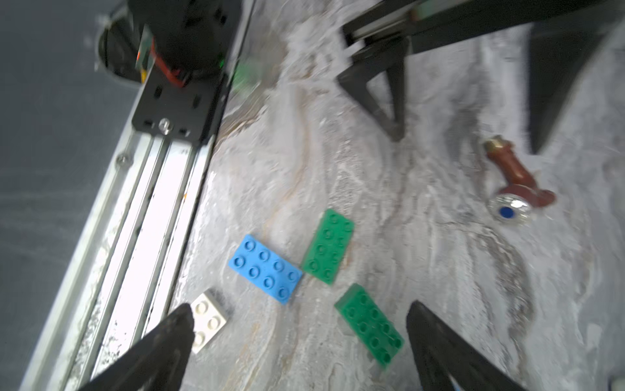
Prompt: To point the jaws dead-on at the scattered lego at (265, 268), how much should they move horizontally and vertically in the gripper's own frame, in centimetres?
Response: Move the gripper 3.8 cm to the left and 7.0 cm down.

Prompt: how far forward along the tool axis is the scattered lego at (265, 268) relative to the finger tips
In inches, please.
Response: Estimated 3.8 in.

